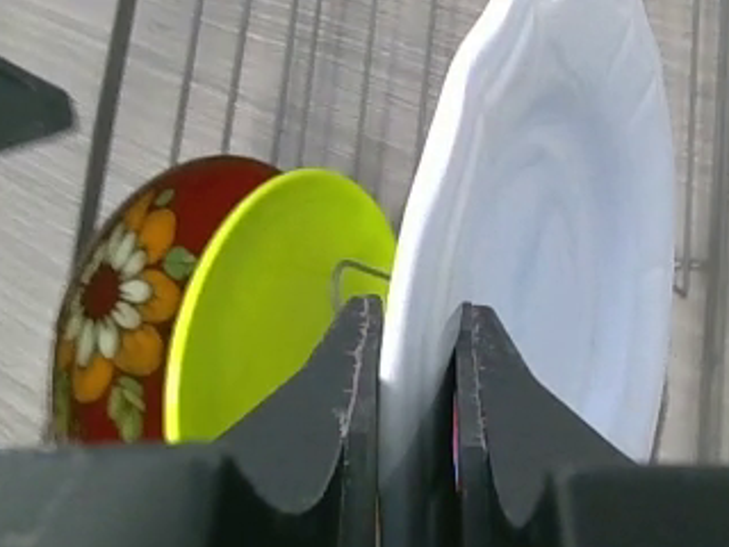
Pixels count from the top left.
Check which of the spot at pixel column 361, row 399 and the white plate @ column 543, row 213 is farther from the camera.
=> The farther one is the white plate @ column 543, row 213.
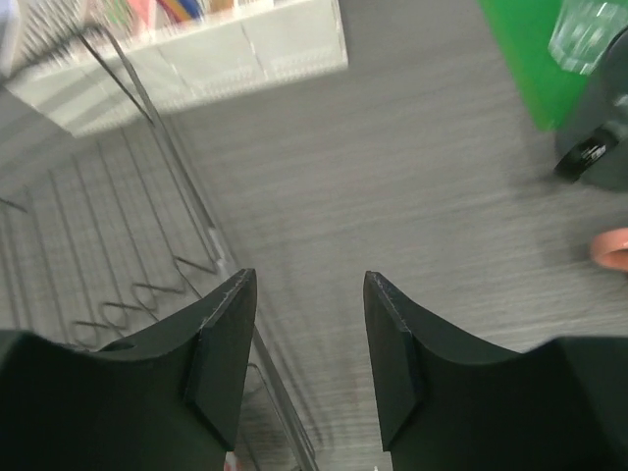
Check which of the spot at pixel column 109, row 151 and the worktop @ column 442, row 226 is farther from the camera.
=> The farther one is the spot at pixel column 109, row 151.
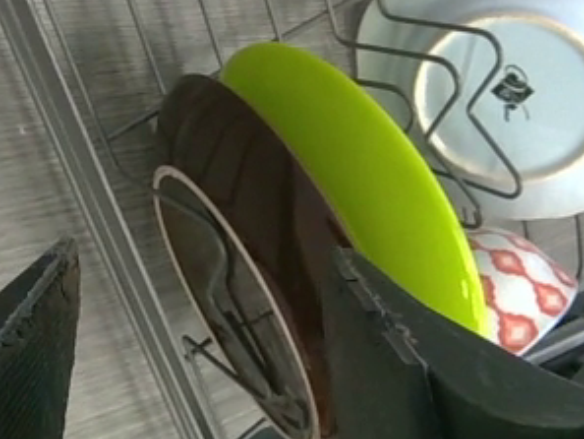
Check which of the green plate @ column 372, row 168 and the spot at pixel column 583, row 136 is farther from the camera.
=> The farther one is the spot at pixel column 583, row 136.
